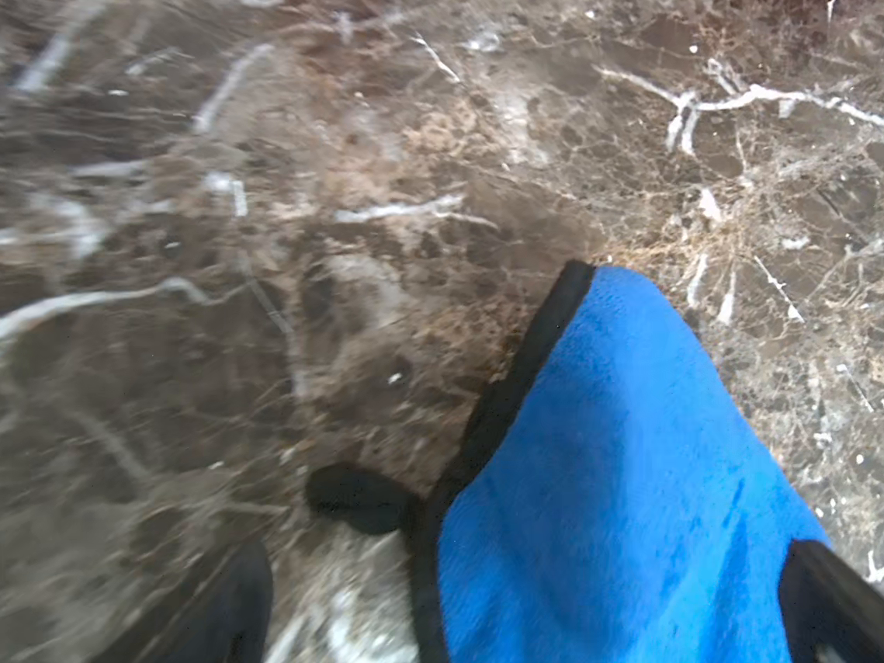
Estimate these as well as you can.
### How far away is the blue cloth seen at [628, 520] from the hand's fingertips?
5.3cm

